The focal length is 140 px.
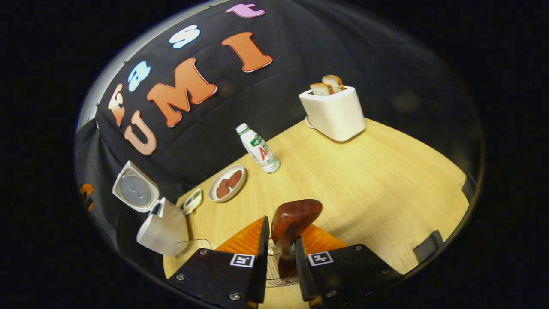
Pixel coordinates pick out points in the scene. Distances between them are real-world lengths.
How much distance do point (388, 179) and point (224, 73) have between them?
75.3cm

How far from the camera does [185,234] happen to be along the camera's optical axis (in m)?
0.34

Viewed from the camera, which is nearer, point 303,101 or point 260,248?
point 260,248

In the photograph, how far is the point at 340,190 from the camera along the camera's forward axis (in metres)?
0.26

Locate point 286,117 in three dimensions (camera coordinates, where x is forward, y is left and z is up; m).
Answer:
(0.683, -0.056, 0.237)

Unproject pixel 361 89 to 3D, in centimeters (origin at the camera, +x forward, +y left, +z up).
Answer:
(61.5, -52.2, 47.3)

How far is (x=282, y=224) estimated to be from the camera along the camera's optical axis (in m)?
0.08

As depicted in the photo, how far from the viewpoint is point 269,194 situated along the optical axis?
0.38 metres

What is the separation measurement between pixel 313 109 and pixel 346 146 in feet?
0.53

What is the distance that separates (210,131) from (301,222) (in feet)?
2.34

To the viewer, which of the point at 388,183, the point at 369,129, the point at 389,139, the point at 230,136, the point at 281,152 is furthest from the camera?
the point at 230,136

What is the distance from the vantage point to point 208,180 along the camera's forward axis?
0.69 m

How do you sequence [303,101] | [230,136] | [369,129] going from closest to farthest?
1. [369,129]
2. [303,101]
3. [230,136]

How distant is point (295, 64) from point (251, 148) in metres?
0.54

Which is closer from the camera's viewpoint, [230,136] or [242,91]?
[242,91]

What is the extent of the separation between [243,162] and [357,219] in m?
0.54

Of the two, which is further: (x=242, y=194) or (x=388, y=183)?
(x=242, y=194)

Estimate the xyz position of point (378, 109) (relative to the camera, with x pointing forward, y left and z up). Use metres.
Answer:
(0.600, -0.615, 0.325)

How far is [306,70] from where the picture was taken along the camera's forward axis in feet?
1.80

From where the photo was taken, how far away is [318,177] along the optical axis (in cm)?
32.9

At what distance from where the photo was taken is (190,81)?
481 millimetres

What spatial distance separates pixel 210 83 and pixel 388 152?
0.76 metres

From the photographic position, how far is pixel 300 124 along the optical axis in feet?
2.13
